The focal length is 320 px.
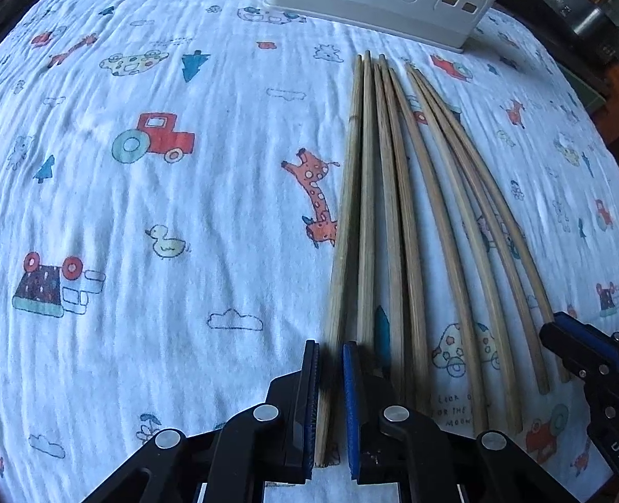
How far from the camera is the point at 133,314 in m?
0.114

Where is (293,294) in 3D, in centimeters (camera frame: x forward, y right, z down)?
(13.1, -0.7, 1.7)

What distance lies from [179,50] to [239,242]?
0.486 feet

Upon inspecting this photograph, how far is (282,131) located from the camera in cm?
15.7

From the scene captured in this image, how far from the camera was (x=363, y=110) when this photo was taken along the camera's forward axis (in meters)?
0.170

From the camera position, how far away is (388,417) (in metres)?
0.068

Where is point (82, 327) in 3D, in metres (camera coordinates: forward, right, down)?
(0.107, -0.097, 0.030)

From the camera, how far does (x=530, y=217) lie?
177mm

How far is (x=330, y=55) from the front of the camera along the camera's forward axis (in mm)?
189

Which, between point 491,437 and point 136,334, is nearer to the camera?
point 491,437

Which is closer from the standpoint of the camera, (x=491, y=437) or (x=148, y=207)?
(x=491, y=437)

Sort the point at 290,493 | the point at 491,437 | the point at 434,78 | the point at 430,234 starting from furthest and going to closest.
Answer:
the point at 434,78
the point at 430,234
the point at 290,493
the point at 491,437

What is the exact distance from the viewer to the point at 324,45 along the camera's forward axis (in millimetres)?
195

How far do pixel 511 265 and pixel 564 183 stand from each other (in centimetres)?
13.7

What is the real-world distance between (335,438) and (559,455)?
6.25 inches

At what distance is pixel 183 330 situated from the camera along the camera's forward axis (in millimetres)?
116

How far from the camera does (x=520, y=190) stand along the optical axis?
184 millimetres

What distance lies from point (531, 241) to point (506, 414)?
0.363 feet

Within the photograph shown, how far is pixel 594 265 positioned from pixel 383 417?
0.805 feet

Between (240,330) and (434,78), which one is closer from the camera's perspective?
(240,330)

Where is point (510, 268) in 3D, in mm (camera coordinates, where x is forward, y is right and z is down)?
(154, 113, 8)

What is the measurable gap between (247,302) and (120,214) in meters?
0.072

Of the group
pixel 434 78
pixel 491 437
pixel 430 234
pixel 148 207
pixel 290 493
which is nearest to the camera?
pixel 491 437
